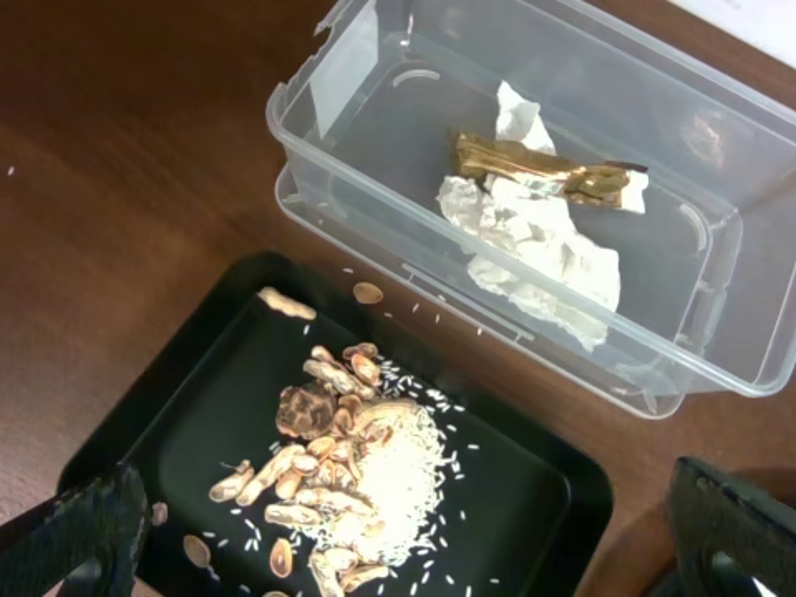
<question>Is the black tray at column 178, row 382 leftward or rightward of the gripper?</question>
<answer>left</answer>
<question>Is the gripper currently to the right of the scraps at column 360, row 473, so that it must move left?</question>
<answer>yes</answer>
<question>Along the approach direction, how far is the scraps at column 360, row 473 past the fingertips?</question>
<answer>18 centimetres</answer>
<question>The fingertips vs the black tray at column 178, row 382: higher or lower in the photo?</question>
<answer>lower</answer>
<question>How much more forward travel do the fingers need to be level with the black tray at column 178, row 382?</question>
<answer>21 centimetres</answer>
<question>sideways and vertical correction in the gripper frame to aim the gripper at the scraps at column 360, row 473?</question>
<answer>3 centimetres to the left and 17 centimetres down</answer>
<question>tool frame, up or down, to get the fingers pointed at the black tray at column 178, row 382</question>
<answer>down</answer>
